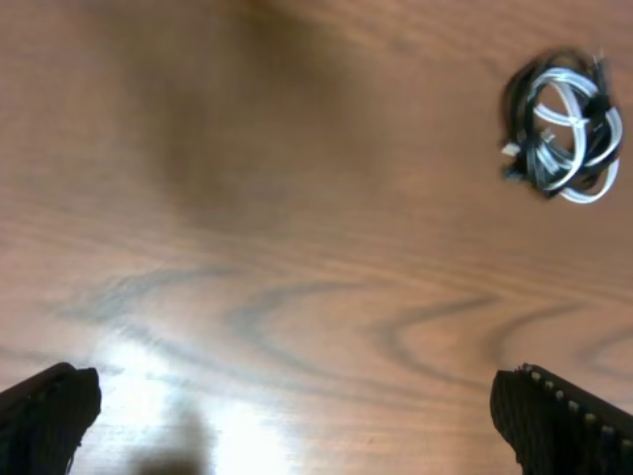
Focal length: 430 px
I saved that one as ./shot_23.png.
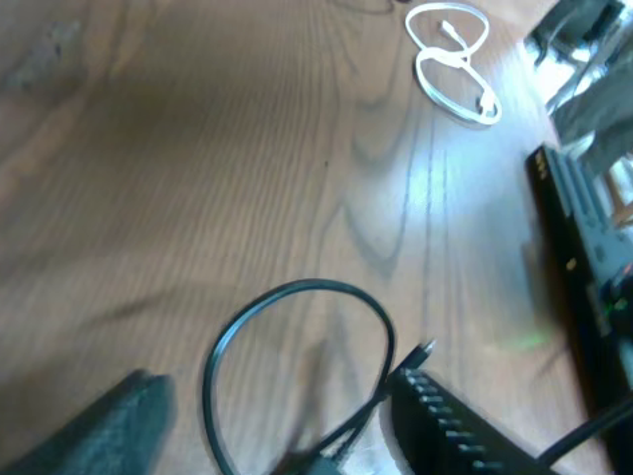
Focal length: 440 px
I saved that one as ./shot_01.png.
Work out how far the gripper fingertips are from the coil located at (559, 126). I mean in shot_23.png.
0.372 m
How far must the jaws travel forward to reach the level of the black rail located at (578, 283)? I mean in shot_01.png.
0.228 m
